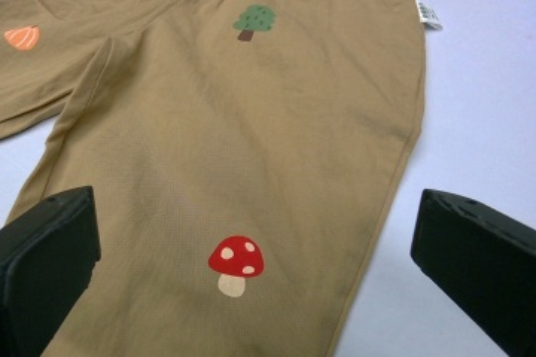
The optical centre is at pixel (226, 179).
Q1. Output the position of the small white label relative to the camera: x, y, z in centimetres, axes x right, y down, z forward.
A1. (14.4, -11.2, 22.6)

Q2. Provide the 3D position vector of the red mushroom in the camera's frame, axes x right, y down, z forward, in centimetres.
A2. (0.4, 3.6, 14.4)

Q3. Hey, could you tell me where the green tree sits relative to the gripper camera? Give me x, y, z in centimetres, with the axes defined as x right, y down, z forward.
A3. (2.2, -11.6, 23.1)

